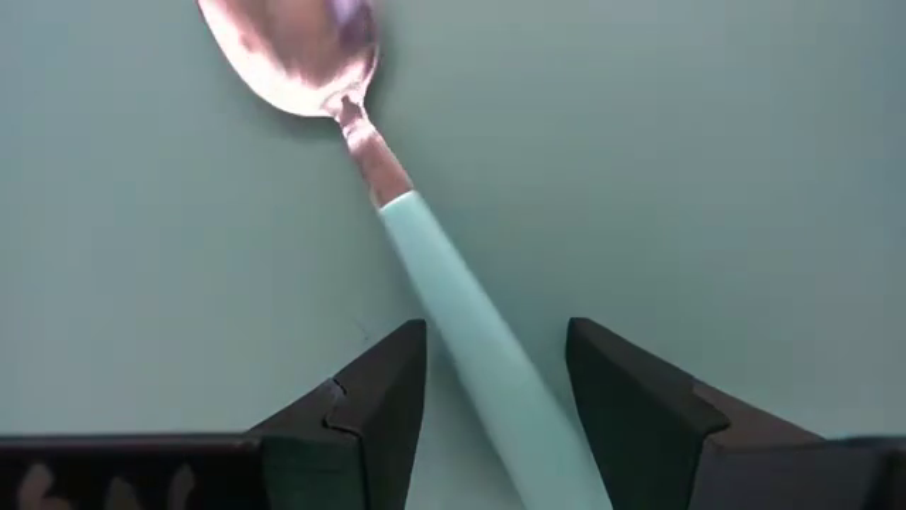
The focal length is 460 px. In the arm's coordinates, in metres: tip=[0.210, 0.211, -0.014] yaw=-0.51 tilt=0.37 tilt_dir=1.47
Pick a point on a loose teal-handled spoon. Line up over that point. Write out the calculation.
Loose teal-handled spoon: pixel (426, 255)
Where the gripper would land: (499, 339)
Error right in the image ≈ -0.015 m
Error up in the image ≈ 0.019 m
Image right, in the arm's axes = (cos(yaw), sin(yaw)) = (cos(-0.51), sin(-0.51)) = (0.873, -0.488)
Image up, in the arm's axes = (-sin(yaw), cos(yaw)) = (0.488, 0.873)
Move = error right × image right + error up × image up = -0.015 × (0.873, -0.488) + 0.019 × (0.488, 0.873) = (-0.004, 0.024) m
New position = tip + move = (0.210, 0.211) + (-0.004, 0.024) = (0.206, 0.235) m
Length of the move = √((-0.004)² + 0.024²) = 0.024 m
Lined up before moving (within 0.02 m)? 0.024 ≥ 0.02, so no
